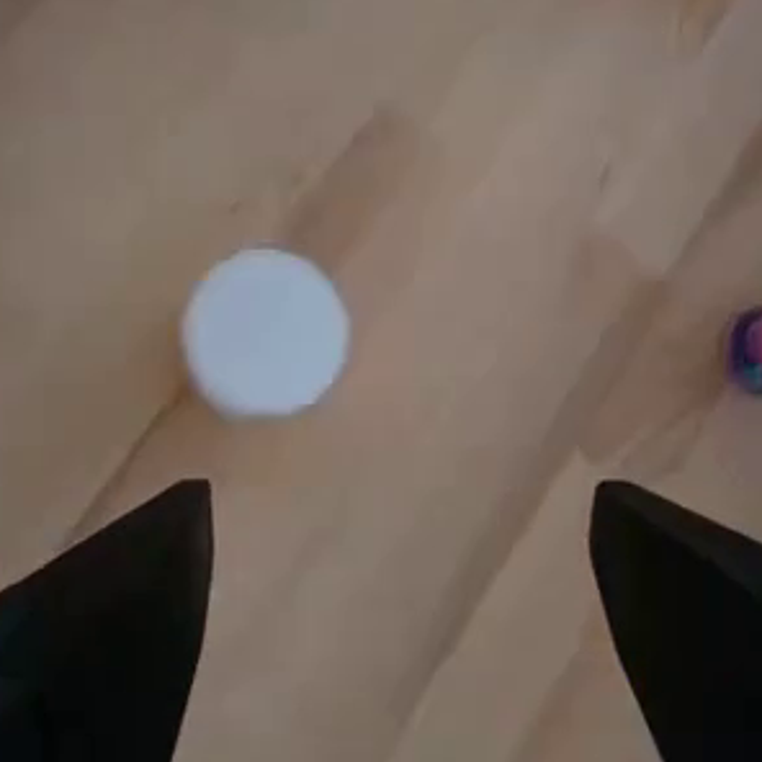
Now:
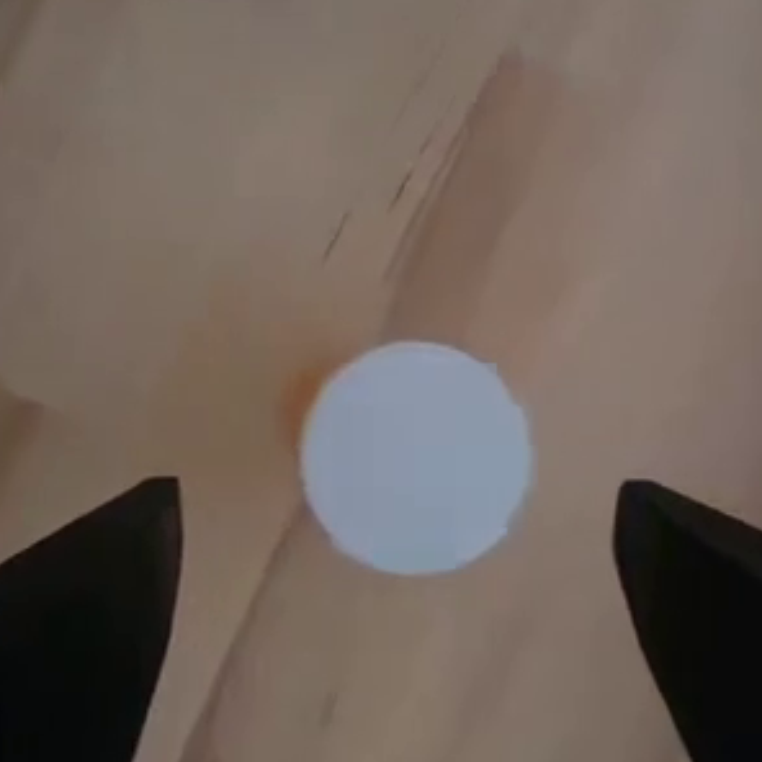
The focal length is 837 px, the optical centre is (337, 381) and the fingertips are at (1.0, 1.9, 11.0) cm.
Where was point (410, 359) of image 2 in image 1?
[278, 261]
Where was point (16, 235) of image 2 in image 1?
out of view
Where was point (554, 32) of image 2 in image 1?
[426, 102]
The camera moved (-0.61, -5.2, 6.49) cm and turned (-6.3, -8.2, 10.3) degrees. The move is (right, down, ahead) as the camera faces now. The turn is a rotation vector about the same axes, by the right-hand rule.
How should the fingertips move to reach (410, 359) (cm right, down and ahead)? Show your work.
In image 1: (278, 261)
Lens distortion: small
With the camera's turn undone = (278, 261) rotated by (6.3, 8.2, -10.3) degrees = (368, 168)
Shift in y = 168 − 359 = -191 px
Pixels from centre = 168 − 381 = -213 px
Depth = (focal length × move down − pixels from centre × move ahead) / shift = (837 × (-5.2) − (-213) × 6.49) / (-191) = (-4352.4 − (-1382.37)) / (-191) = -2970.03 / (-191) = 15.5 cm
Right of the camera = (x − centre x) × depth / focal length = (410 − 337) × 15.5 / 837 = 1.4 cm
Down from the camera = (y − centre y) × depth / focal length = (359 − 381) × 15.5 / 837 = -0.4 cm
Offset = (right, down, depth) − fingertips = (1.4, -0.4, 15.5) − (1.0, 1.9, 11.0) = (0.4, -2.3, 4.5) cm
Between the fingers? no
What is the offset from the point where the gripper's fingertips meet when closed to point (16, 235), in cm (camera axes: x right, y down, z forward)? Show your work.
In image 1: out of view, so can't triangulate
Depth by eye ≈ 20.8 cm
Right of the camera = (x − centre x) × depth / focal length = (16 − 337) × 20.8 / 837 = -8.0 cm
Down from the camera = (y − centre y) × depth / focal length = (235 − 381) × 20.8 / 837 = -3.6 cm
Offset = (right, down, depth) − fingertips = (-8.0, -3.6, 20.8) − (1.0, 1.9, 11.0) = (-9.0, -5.5, 9.8) cm
Between the fingers? no
